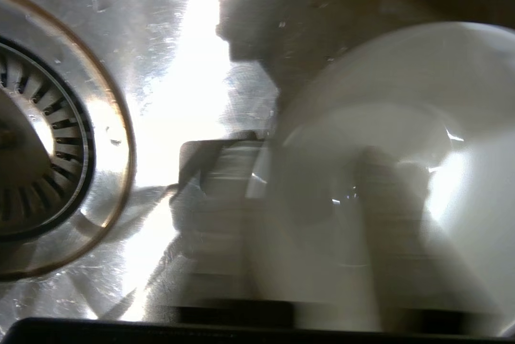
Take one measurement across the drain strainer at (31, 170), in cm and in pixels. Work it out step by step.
Physical span ≈ 7.1 cm
Opposite edges: (31, 62), (31, 232)
Apparent span = 232 - 62 = 170 px
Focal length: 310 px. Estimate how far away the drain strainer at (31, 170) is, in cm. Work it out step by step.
Distance from the camera = focal length * physical span / apparent span = 310 * 7.1 / 170 = 12.9 cm
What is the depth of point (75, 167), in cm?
13.0
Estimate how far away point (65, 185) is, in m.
0.131
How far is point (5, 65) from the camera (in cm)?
12.0
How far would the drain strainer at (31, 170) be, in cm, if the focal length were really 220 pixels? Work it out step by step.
Distance from the camera = focal length * physical span / apparent span = 220 * 7.1 / 170 = 9.2 cm
